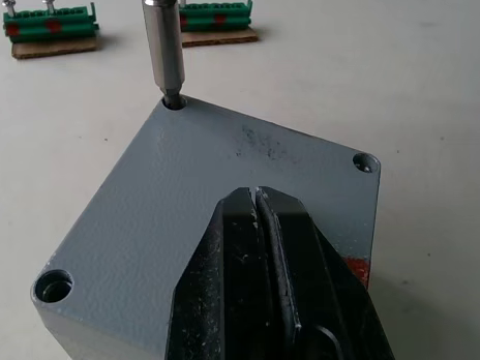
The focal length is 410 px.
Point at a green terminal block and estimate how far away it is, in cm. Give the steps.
Position in the image: (213, 17)
Opposite edges: (215, 4), (217, 30)
Apparent span = √((217 − 215)² + (30 − 4)²) = 26 px
Physical span ≈ 1.6 cm
Depth = focal length × physical span ÷ apparent span = 410 × 1.6 ÷ 26 = 25.2 cm
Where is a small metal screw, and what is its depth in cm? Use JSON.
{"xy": [9, 3], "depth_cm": 20.5}
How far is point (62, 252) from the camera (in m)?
0.096
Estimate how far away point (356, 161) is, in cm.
12.2
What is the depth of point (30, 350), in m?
0.130
